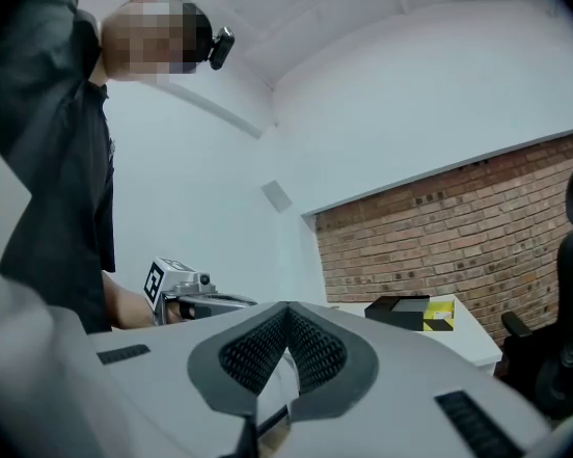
From this vantage point, how far off is the black box at pixel (397, 311)?
a. 96.8cm b. 50.8cm c. 26.7cm
-> b. 50.8cm
From this vantage point, how far off is the spot at pixel (296, 192)?
a. 78.6cm b. 115.0cm
-> b. 115.0cm
From this vantage point, how far off is the spot at pixel (266, 362)?
a. 4.4cm b. 8.1cm c. 14.9cm
-> b. 8.1cm
From this vantage point, how far off is the spot at pixel (277, 139)?
a. 125.3cm b. 237.7cm
-> a. 125.3cm
From this vantage point, how far off is the spot at pixel (329, 294)?
a. 107.9cm b. 52.6cm
-> a. 107.9cm
From this vantage point, how far off is the spot at pixel (312, 330)?
a. 8.1cm b. 4.3cm
-> a. 8.1cm
Estimate the real-world distance between the spot at pixel (277, 139) and the spot at pixel (296, 192).
a. 125.4cm b. 82.1cm c. 53.7cm d. 35.1cm
-> c. 53.7cm
Which one's nearer, the spot at pixel (273, 192) or the spot at pixel (394, 211)?
a. the spot at pixel (394, 211) b. the spot at pixel (273, 192)
-> a. the spot at pixel (394, 211)
